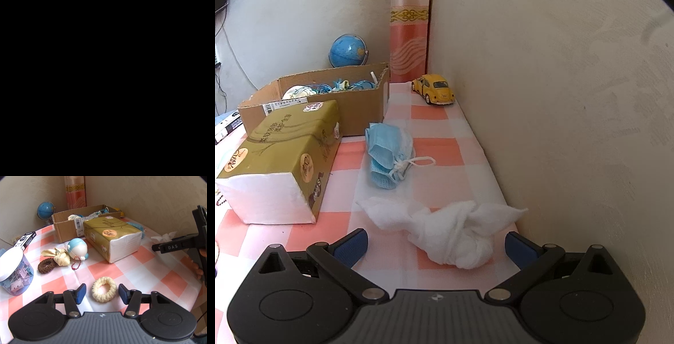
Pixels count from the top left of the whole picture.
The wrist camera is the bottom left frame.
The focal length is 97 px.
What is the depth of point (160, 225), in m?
0.308
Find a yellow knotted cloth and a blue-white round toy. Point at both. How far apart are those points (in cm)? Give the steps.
Yellow knotted cloth: pixel (58, 256), depth ≈ 19.4 cm
Blue-white round toy: pixel (77, 249), depth ≈ 19.6 cm
Gap across the image ≈ 4.6 cm
Depth gap = 19.6 - 19.4 = 0.2 cm
Total distance = sqrt(gap across the image^2 + depth gap^2) = sqrt(4.6^2 + 0.2^2) = 4.6 cm
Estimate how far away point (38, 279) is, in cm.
18.2
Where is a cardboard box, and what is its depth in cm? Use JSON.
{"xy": [67, 229], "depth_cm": 25.3}
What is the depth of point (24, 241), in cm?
27.6
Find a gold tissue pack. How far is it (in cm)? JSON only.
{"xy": [110, 238], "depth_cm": 17.7}
